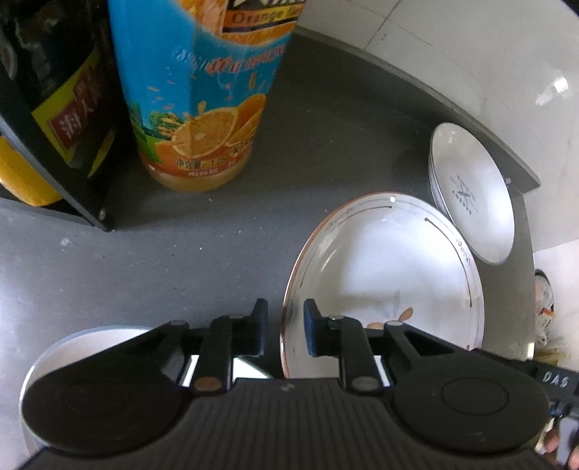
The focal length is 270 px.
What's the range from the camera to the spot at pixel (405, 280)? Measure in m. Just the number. 0.209
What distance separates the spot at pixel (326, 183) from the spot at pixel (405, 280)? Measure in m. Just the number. 0.104
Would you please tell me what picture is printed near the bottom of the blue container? It has a picture of cut oranges with green leaves.
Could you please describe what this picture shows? A black gripper is held over a dark grey surface with white dishes on it, near a blue and orange container and a black rack, with pale tiles at the edge.
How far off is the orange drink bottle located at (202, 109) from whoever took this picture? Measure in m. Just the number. 0.094
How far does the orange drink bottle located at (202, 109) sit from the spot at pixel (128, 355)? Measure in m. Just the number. 0.092
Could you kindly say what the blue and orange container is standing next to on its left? A black rack
